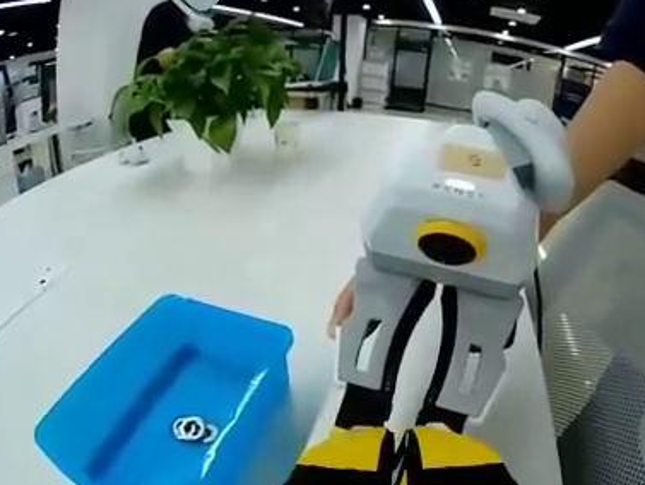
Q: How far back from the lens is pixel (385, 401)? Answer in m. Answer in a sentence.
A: Pixel (385, 401) lies at roughly 0.157 m from the camera.
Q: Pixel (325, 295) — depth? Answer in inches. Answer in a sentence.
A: Measured from the camera, pixel (325, 295) is 14.6 in away.
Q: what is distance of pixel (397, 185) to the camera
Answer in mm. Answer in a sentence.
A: In this image, the depth of pixel (397, 185) is roughly 130 mm.
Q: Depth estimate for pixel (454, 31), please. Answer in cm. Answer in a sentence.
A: The depth of pixel (454, 31) is 495.2 cm.
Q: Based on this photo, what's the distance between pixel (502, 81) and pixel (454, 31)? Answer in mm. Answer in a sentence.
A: Going straight from pixel (502, 81) to pixel (454, 31) covers 1161 mm.
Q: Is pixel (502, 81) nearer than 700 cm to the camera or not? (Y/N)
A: Y
